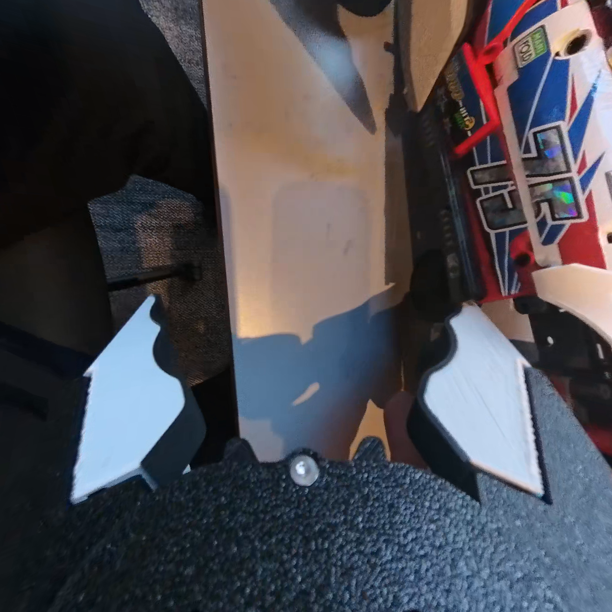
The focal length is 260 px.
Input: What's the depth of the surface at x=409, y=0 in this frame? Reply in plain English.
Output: Its depth is about 7.9 cm.
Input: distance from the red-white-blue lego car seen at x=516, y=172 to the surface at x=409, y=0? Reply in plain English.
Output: They're about 6.5 cm apart.
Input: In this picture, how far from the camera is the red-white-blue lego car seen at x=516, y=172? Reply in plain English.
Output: Roughly 9.1 cm from the viewpoint.
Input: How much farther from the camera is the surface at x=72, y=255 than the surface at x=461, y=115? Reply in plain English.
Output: About 19.5 cm further away.
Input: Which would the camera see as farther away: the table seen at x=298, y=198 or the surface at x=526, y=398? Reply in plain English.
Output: The table seen at x=298, y=198 is the farther one.
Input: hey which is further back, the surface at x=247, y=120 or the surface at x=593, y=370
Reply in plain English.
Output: Looks like the surface at x=247, y=120.
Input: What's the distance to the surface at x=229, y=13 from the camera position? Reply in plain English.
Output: The surface at x=229, y=13 sits about 10.7 cm away.
